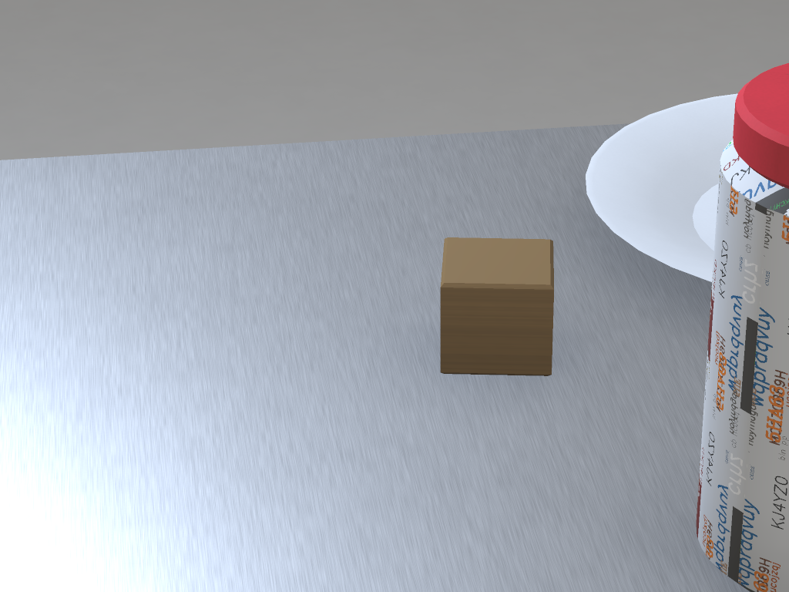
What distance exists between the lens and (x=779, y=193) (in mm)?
606

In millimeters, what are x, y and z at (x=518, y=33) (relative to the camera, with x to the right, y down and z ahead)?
(186, -392, 3372)

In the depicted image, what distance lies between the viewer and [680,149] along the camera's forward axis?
0.92 metres

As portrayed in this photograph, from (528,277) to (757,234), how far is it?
168 millimetres

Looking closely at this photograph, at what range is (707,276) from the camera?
80.8 cm

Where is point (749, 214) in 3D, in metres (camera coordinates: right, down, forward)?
(0.096, -0.022, 0.613)

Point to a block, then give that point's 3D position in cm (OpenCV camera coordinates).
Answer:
(497,307), at (3.5, 0.4, 77.1)

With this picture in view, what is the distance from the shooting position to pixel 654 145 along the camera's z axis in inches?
36.24

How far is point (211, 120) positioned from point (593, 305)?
229.6 centimetres

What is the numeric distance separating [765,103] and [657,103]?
8.318ft

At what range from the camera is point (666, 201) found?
88.9 centimetres

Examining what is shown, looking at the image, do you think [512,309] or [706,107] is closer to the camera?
[512,309]

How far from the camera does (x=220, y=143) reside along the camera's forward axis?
302.0 centimetres

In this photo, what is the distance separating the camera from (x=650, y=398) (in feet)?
2.52

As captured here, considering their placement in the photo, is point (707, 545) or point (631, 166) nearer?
point (707, 545)

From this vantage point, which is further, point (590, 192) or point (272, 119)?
point (272, 119)

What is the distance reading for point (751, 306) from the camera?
2.044 feet

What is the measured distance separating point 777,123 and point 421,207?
0.31 meters
